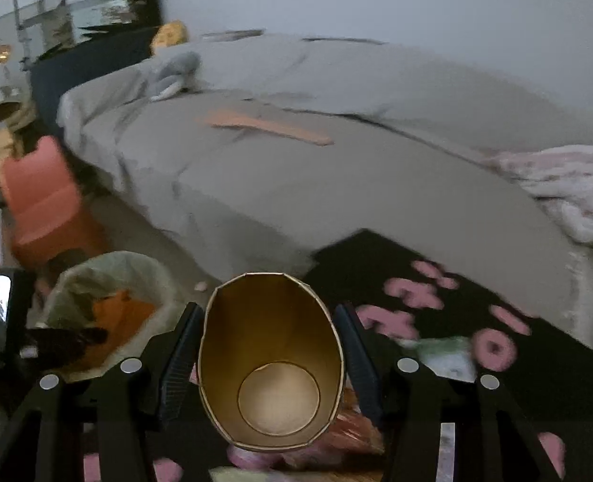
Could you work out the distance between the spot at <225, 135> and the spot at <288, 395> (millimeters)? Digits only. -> 873
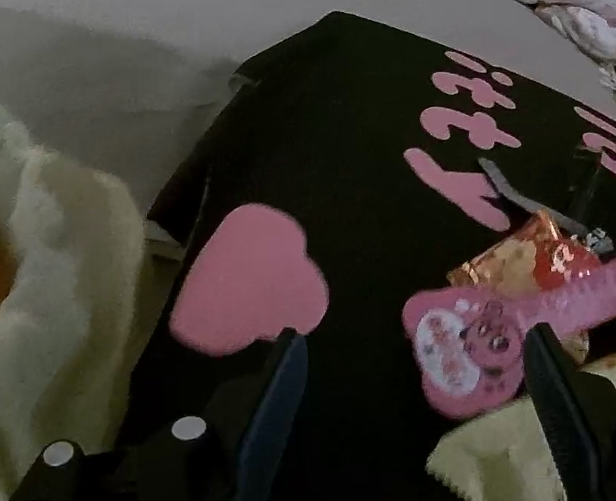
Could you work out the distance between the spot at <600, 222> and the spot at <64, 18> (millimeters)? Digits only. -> 504
